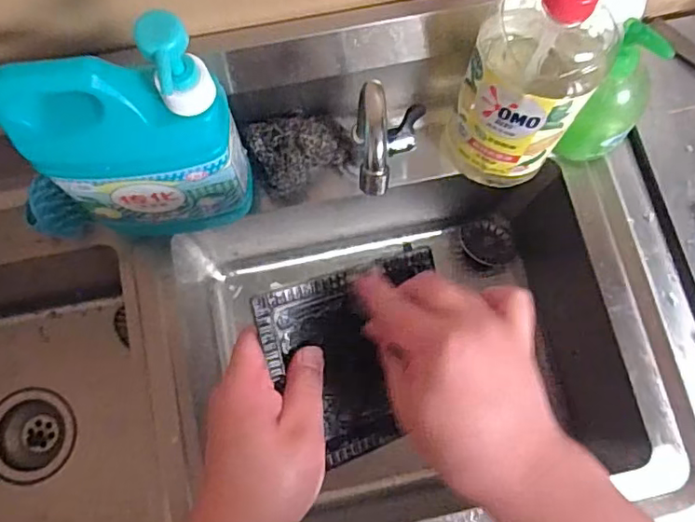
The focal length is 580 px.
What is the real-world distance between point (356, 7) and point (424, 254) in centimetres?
23.1

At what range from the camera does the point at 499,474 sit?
0.285 meters

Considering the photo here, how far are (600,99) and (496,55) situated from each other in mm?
139

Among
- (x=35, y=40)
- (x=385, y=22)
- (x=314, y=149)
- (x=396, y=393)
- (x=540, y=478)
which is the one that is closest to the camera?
(x=540, y=478)

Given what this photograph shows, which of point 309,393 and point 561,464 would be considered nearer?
point 561,464

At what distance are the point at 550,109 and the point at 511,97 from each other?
3.3cm

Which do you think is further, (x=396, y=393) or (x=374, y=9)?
(x=374, y=9)

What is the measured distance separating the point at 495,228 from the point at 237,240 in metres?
0.357

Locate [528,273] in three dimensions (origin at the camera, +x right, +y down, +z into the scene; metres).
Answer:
(0.243, 0.017, 0.776)

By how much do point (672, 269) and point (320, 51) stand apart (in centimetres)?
41.8

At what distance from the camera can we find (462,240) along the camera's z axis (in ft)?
2.555

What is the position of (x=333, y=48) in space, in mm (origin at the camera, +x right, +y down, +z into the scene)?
(-13, -186, 506)

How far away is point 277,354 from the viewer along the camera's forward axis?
347 mm

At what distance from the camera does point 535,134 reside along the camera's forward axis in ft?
1.632

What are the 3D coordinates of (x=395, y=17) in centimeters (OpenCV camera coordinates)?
(4.1, -21.0, 49.7)

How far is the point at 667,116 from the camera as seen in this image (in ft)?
2.028

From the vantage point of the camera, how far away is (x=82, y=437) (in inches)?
29.92

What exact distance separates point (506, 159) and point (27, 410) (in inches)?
27.42

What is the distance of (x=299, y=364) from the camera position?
1.164 ft

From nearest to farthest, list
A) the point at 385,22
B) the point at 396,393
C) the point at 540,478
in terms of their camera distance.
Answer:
the point at 540,478
the point at 396,393
the point at 385,22

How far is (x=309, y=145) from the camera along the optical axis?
21.95 inches

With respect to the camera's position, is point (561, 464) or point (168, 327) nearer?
point (561, 464)

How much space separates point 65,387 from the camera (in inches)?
30.35
